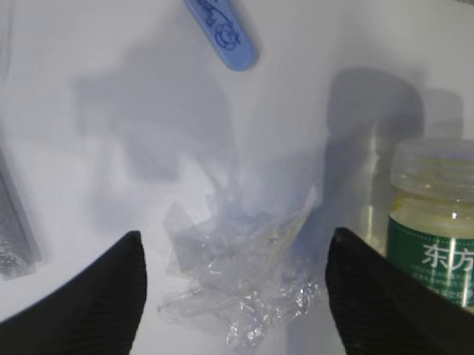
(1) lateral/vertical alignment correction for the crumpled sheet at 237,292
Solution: 2 millimetres right; 64 millimetres down
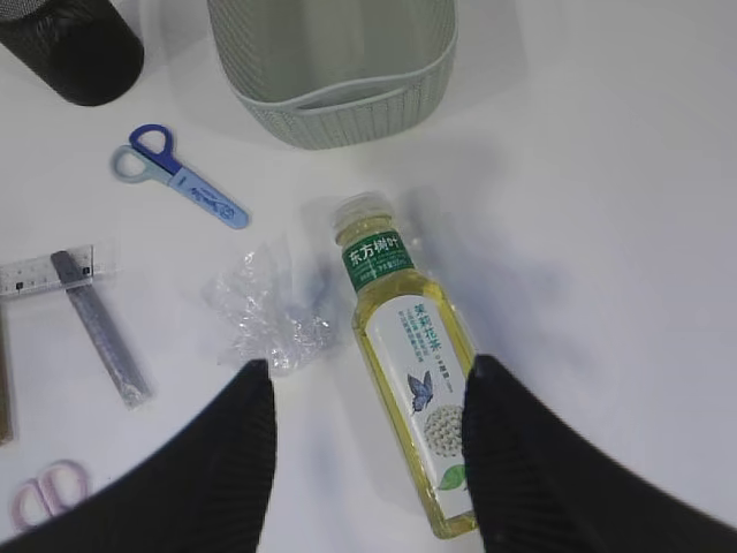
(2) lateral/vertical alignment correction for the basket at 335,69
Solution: 16 millimetres left; 22 millimetres up
